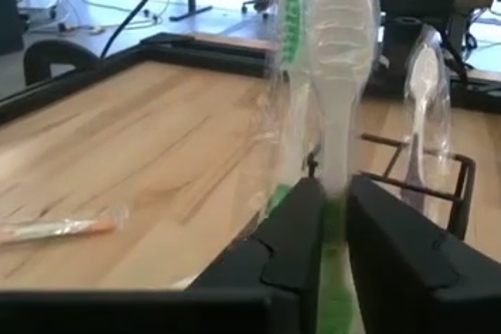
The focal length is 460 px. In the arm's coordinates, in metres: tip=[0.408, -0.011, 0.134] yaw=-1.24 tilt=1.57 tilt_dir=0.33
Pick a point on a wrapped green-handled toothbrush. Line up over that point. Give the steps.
Wrapped green-handled toothbrush: pixel (333, 40)
Spot straight below the gripper: (336, 194)
Error right in the image ~ -0.004 m
Error up in the image ~ 0.009 m
Image right, in the arm's axes = (cos(yaw), sin(yaw)) = (cos(-1.24), sin(-1.24)) = (0.325, -0.946)
Image up, in the arm's axes = (-sin(yaw), cos(yaw)) = (0.946, 0.325)
Move = error right * image right + error up * image up = -0.004 * (0.325, -0.946) + 0.009 * (0.946, 0.325) = (0.007, 0.007) m
Goal = tip + move = (0.408, -0.011) + (0.007, 0.007) = (0.415, -0.004) m
Length of the move = sqrt(0.007**2 + 0.007**2) = 0.010 m
Lined up to begin with (within 0.02 m)? 0.010 < 0.02, so yes
